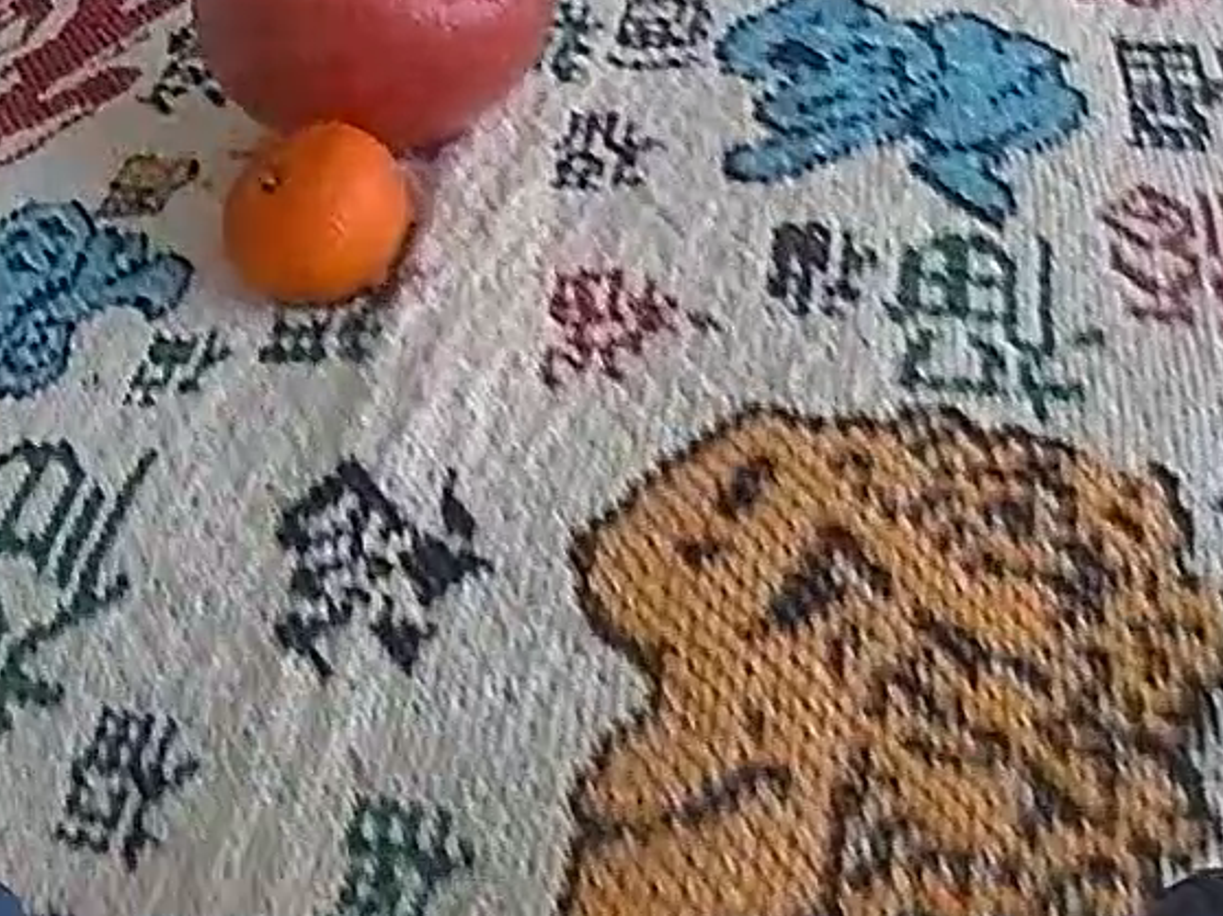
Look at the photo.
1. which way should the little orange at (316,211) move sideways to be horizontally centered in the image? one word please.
right
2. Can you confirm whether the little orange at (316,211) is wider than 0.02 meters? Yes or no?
yes
